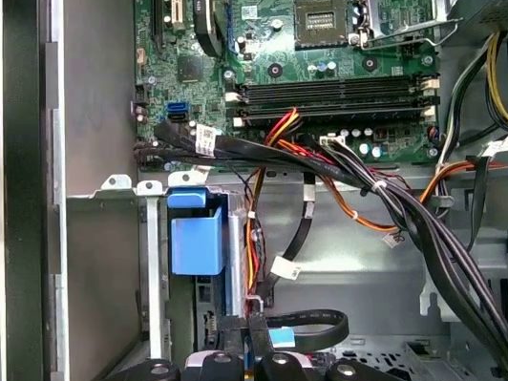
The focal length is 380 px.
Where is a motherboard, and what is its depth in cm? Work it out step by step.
Pixel: (250, 36)
Edge pixels: (137, 57), (435, 57)
Apparent size = 435 - 137 = 298 px
Physical size ≈ 24.0 cm
Depth = focal length · physical size / apparent size = 380 · 24.0 / 298 = 30.6 cm
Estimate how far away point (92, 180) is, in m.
0.246
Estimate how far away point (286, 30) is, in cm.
31.0
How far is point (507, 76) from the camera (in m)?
0.293
